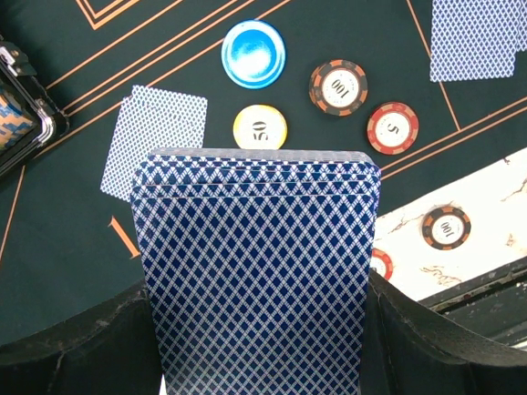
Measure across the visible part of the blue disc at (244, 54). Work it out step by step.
True size ≈ 5.0 cm
Edges: (221, 54), (285, 54)
Size in pixels = 285 - 221 = 64 px
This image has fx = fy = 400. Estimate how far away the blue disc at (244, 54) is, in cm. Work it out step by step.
Depth = focal length × true size / size in pixels = 400 × 5.0 / 64 = 31.2 cm
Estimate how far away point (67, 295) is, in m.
0.39
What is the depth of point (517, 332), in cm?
38.3
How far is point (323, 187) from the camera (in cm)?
10.1
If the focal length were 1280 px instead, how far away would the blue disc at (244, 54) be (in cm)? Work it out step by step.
Depth = focal length × true size / size in pixels = 1280 × 5.0 / 64 = 100.0 cm
